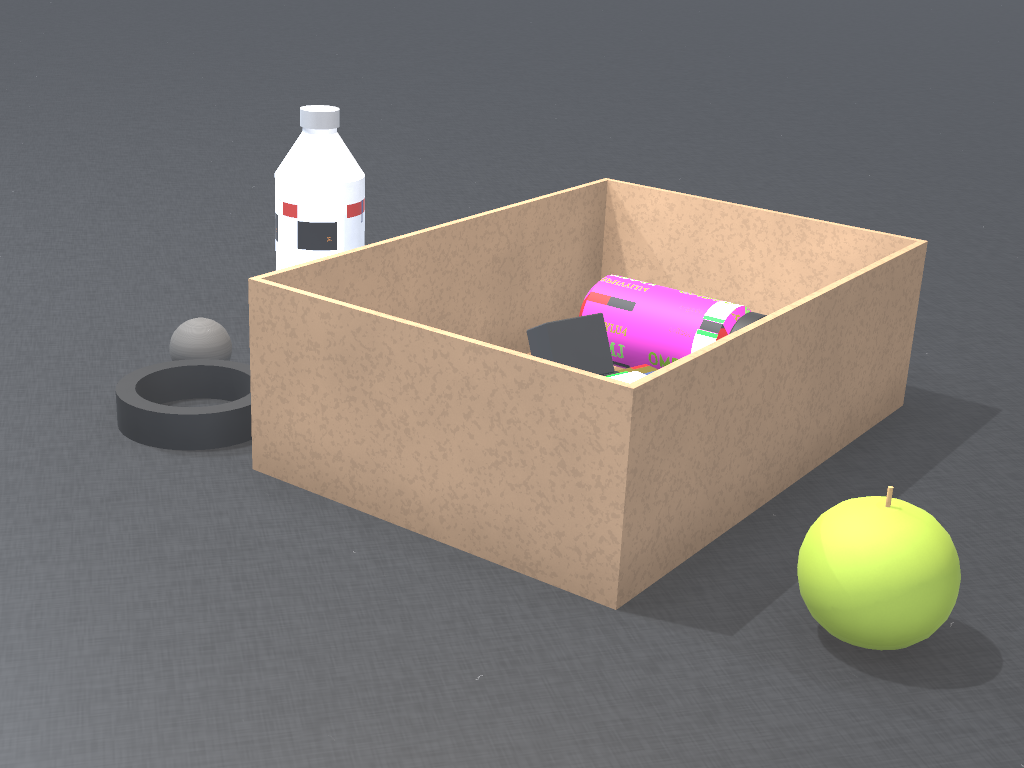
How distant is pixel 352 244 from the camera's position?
110.0 centimetres

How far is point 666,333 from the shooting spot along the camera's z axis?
964 mm

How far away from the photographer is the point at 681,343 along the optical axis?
0.96m

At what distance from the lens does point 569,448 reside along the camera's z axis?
0.71m

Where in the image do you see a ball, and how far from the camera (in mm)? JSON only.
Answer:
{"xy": [200, 341], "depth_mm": 978}

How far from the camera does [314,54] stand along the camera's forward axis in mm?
2493

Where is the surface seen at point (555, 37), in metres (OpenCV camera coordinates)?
(0.087, -0.691, 2.855)

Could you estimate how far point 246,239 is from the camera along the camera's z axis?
53.12 inches

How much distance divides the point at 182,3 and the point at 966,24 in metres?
1.83

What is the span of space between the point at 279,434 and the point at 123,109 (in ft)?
4.03

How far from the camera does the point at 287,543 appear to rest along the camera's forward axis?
0.78 metres

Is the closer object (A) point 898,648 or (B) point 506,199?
(A) point 898,648

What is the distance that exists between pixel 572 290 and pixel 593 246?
40mm

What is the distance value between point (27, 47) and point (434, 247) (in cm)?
172.9

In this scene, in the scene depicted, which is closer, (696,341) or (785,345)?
(785,345)

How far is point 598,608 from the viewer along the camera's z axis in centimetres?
72.6

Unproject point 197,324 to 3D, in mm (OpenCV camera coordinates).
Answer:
(-216, -41, 985)

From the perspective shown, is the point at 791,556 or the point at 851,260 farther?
the point at 851,260
